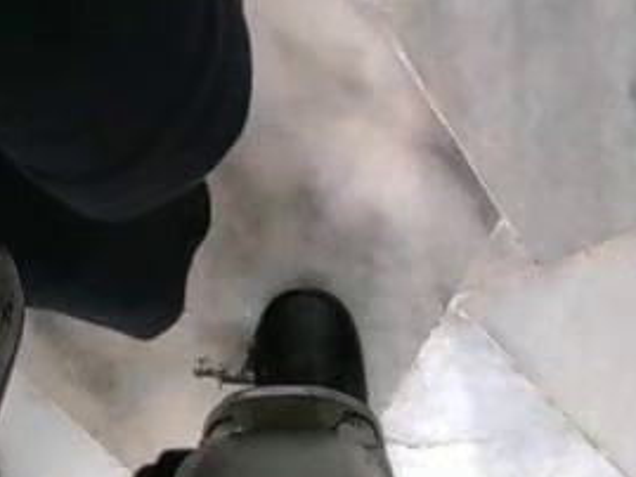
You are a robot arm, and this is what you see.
- Estimate the distance between the camera and the spot at (431,237).
- 64 cm
- How far back from the lens is the spot at (462,178)?
- 64 cm
- Could you estimate how far the spot at (526,57) is from the camera?
- 63 cm
- What depth does the camera see the spot at (485,131) at?
- 63 cm
- I want to know how far the spot at (523,107) is from the camera.
- 63 cm
- From where this photo was taken, how far away is the spot at (625,1)?
- 62 cm
- Tell me if the spot at (268,237) is nearer to the camera than 30 cm. Yes or no?
- no
